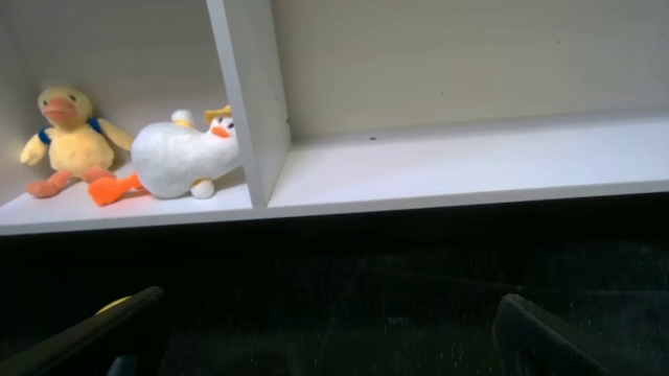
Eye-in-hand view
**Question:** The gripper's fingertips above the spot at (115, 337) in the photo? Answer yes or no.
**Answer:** Yes.

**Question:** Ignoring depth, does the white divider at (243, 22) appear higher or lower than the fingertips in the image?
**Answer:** Higher.

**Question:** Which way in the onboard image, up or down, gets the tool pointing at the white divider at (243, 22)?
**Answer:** Up.

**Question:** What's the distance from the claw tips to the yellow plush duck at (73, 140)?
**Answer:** ~431 millimeters.

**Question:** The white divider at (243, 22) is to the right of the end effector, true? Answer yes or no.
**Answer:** No.

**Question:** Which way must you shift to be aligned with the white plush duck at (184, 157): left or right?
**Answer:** Left.

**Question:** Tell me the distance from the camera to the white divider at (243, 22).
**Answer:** ~289 millimeters.

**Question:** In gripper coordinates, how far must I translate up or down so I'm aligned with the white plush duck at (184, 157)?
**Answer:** 51 millimeters down.

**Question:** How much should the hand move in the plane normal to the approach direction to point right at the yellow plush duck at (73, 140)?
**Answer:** 307 millimeters to the left, 61 millimeters down.

